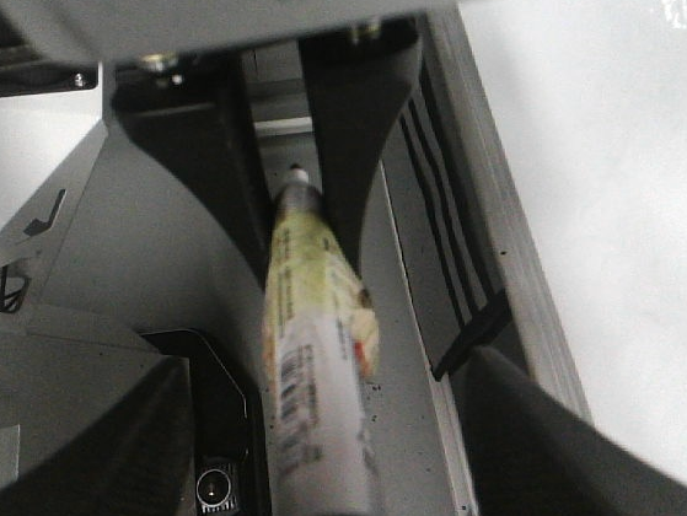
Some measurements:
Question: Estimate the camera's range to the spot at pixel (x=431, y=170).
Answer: 0.521m

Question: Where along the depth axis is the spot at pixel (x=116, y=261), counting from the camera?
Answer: 1.172m

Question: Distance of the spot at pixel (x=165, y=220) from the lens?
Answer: 1.209m

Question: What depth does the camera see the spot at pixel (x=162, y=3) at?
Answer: 0.041m

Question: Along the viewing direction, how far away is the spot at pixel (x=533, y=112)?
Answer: 0.300m

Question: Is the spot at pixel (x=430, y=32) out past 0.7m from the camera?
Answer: no

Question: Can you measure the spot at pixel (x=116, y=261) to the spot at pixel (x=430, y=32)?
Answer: 0.963m

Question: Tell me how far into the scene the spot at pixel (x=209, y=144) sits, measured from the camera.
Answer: 0.120m

